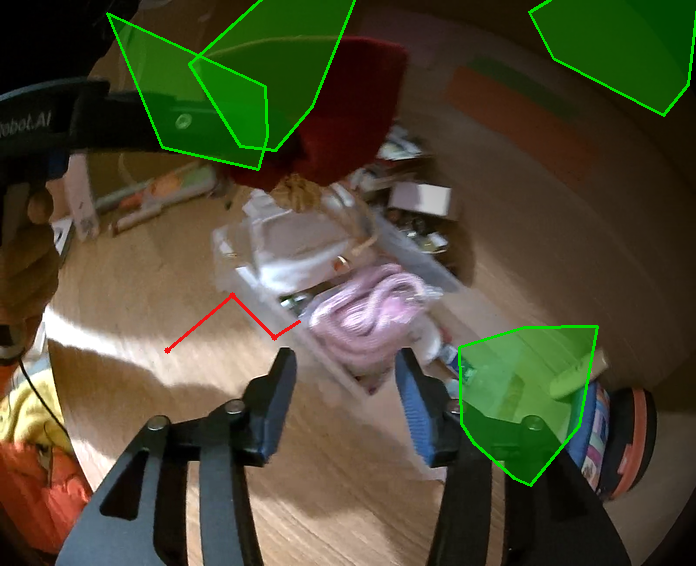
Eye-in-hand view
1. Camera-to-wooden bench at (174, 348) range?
Approx. 8.0 inches
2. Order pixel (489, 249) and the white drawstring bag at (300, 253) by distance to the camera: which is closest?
The white drawstring bag at (300, 253)
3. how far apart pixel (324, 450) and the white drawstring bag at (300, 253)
Approx. 6.2 inches
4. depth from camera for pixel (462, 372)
Approx. 10.4 inches
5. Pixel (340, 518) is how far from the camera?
Approx. 5.9 inches
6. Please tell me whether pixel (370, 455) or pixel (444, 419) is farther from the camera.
Pixel (370, 455)
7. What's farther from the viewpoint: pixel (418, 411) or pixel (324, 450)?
Pixel (324, 450)
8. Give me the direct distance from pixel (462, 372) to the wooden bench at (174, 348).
Approx. 11.5 inches
